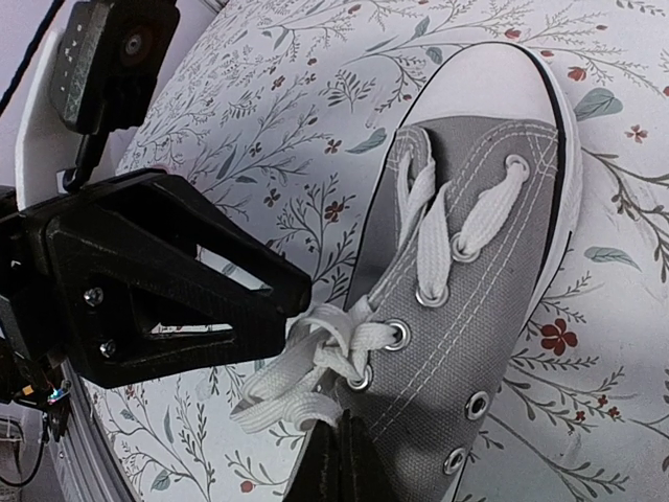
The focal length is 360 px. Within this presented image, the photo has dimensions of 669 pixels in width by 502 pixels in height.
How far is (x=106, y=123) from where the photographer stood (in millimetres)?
100

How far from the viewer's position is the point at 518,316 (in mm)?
95

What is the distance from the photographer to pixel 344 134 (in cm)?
22.4

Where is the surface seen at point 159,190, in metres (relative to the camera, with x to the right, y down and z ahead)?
(-0.068, -0.022, 0.125)

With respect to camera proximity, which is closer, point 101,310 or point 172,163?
point 101,310

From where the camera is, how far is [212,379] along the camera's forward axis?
8.26 inches

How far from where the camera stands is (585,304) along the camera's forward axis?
0.11m

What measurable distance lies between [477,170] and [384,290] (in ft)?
0.16

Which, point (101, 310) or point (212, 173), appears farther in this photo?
point (212, 173)

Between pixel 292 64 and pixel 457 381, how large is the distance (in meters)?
0.31

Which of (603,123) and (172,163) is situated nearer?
(603,123)

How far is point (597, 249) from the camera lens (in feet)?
0.38

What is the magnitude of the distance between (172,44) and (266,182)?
1.920ft

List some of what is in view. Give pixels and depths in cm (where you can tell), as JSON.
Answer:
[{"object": "lace", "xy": [287, 392]}, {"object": "shoe", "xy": [470, 303], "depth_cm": 9.2}]

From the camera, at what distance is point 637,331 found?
97 millimetres

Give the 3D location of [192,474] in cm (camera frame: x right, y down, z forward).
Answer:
(-9.4, 14.9, 19.0)

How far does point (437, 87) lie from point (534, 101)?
4.5 centimetres

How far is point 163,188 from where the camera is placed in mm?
126
